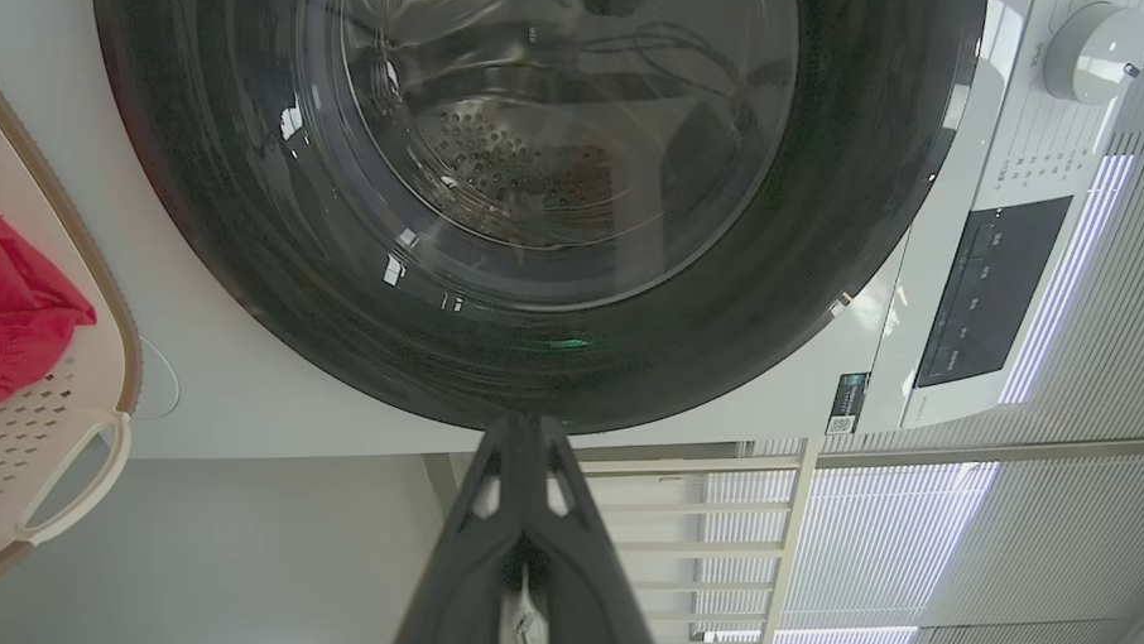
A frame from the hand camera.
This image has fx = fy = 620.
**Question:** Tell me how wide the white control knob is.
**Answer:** about 0.055 m

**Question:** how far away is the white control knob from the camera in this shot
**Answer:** about 0.334 m

